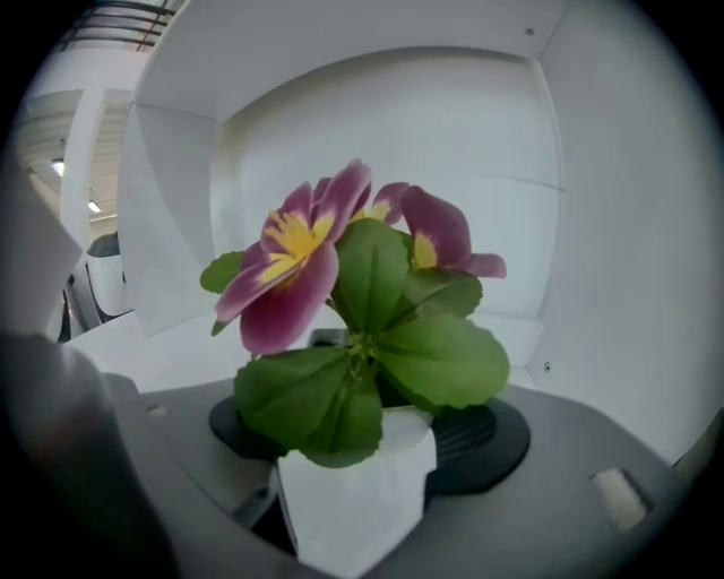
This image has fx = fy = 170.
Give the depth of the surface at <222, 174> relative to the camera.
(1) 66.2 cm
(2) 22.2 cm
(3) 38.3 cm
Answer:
(3) 38.3 cm
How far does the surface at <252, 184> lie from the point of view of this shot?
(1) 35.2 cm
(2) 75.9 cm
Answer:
(1) 35.2 cm
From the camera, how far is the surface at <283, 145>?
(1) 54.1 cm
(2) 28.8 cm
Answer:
(2) 28.8 cm
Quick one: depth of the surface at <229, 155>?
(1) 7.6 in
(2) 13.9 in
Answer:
(2) 13.9 in
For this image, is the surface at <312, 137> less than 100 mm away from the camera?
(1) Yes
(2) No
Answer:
(2) No
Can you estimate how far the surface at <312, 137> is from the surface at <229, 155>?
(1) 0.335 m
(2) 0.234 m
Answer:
(1) 0.335 m
